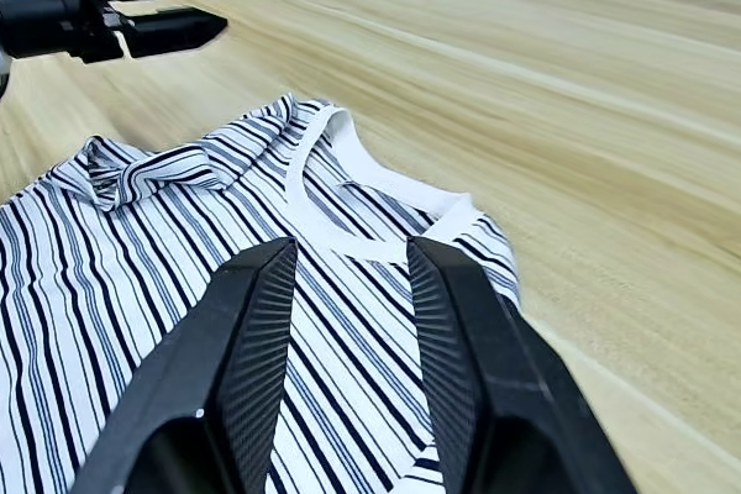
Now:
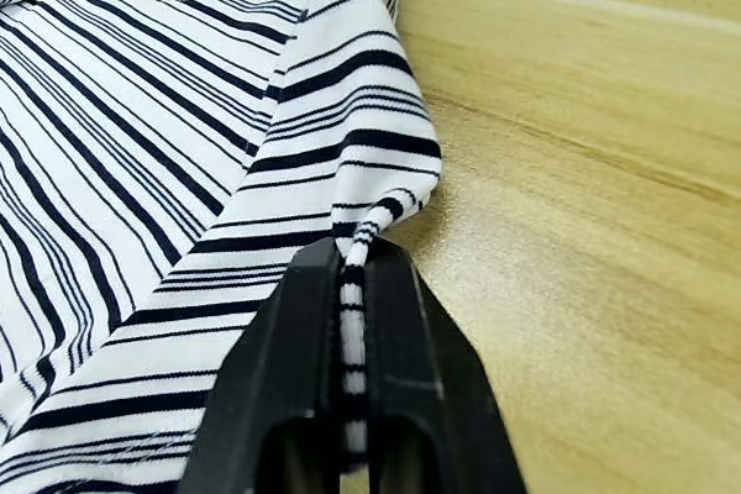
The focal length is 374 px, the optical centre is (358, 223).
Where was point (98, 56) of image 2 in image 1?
hidden
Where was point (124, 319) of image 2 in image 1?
out of view
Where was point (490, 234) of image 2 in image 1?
out of view
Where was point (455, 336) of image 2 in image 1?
on the gripper
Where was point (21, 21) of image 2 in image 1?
[207, 207]
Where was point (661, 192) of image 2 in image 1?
out of view
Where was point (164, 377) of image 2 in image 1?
out of view
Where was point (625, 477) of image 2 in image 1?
out of view
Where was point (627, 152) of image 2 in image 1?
out of view
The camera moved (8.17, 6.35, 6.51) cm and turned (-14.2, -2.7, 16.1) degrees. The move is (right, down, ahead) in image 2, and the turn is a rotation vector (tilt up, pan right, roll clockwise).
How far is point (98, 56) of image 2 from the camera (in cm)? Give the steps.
In image 1: hidden, so can't triangulate
Depth by eye ≈ 17.0 cm
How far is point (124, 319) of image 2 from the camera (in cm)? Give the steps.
In image 1: out of view, so can't triangulate
Depth by eye ≈ 10.9 cm
